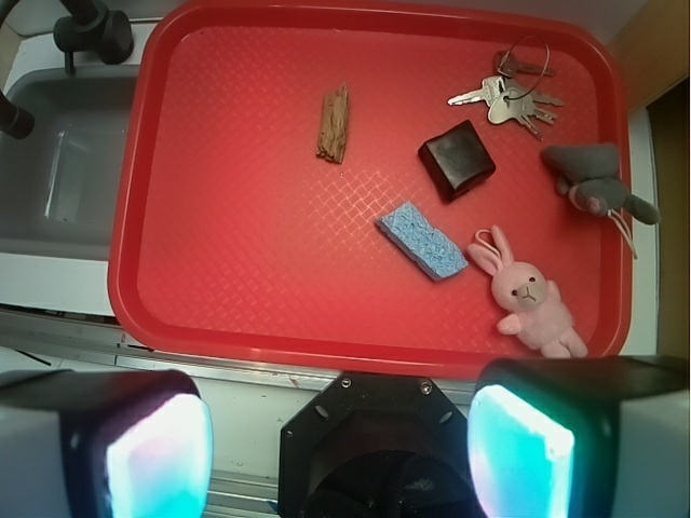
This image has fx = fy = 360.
depth reading for pixel (666, 179): 28.2 centimeters
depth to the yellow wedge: not found
Euclidean distance the gray animal seen at (594, 181) to pixel (19, 245): 47.0 centimeters
